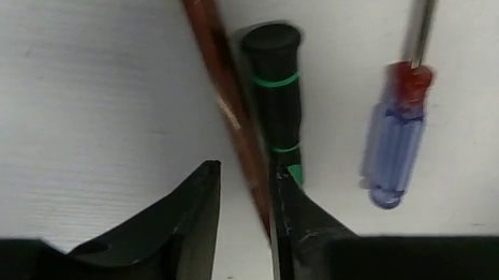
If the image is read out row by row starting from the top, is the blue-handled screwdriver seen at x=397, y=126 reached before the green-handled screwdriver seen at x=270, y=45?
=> no
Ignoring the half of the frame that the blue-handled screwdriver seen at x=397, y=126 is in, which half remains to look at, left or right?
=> left
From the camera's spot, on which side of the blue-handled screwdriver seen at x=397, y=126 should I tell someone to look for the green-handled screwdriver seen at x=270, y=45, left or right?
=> left
